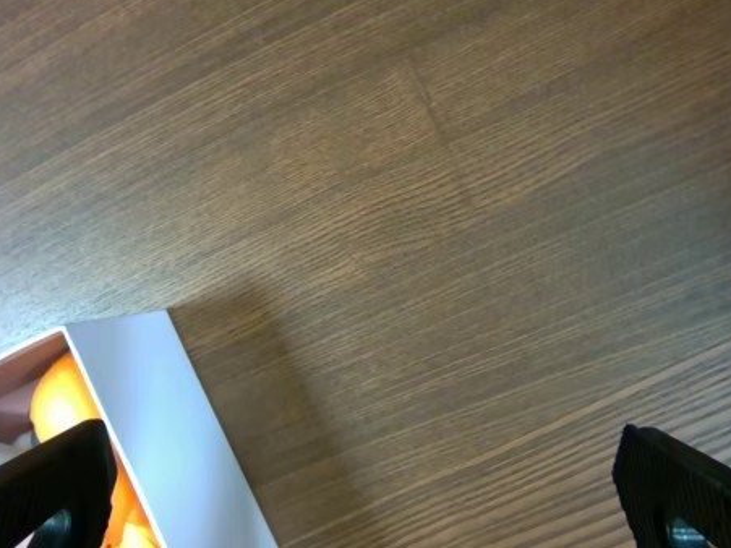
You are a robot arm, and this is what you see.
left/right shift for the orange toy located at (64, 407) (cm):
left: 15
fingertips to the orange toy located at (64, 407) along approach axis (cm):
13
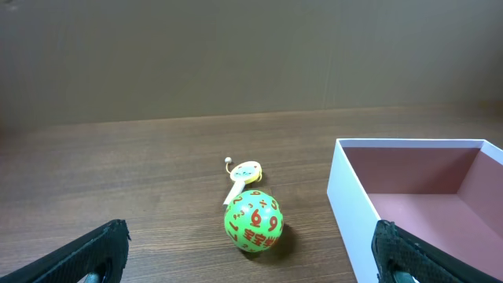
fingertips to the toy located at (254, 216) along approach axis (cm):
13
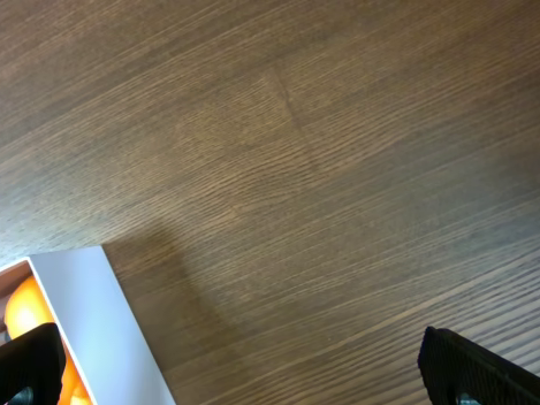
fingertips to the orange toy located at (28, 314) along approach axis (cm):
13
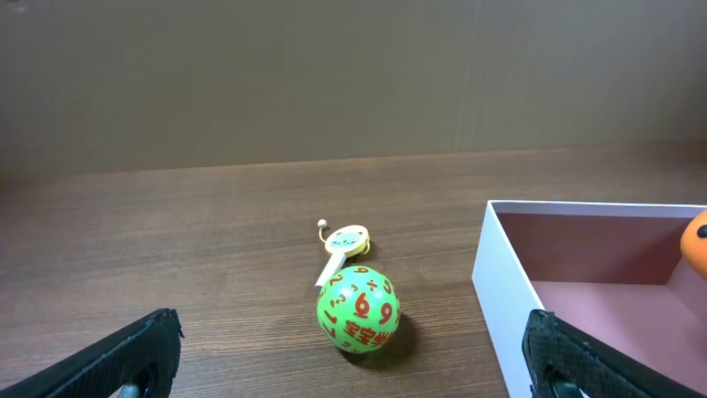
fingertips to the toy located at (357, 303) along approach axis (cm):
13
